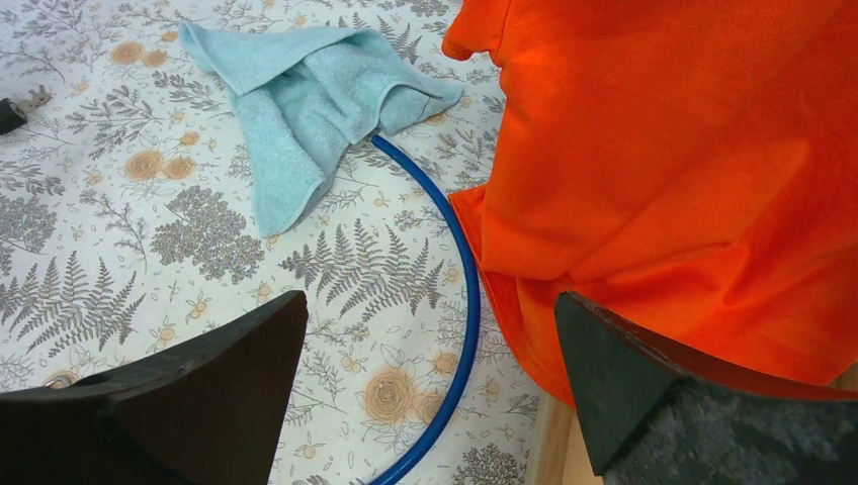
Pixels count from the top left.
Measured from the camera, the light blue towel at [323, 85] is 0.448 m away.
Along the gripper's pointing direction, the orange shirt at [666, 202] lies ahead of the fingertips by 0.128 m.
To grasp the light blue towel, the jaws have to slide left.
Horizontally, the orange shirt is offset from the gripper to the right.
